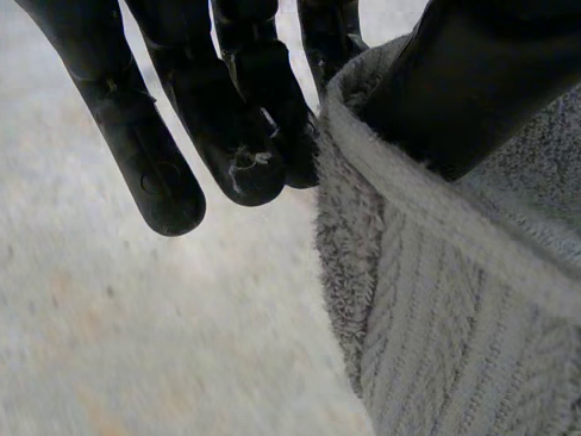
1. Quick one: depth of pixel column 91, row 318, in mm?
about 538 mm
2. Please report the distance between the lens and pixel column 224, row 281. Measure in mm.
about 558 mm
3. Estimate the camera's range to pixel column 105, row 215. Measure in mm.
about 619 mm
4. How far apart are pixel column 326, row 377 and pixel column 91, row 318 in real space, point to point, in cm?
about 27.4 cm
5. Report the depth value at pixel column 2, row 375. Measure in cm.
about 50.5 cm
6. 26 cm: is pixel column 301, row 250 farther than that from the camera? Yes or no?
yes
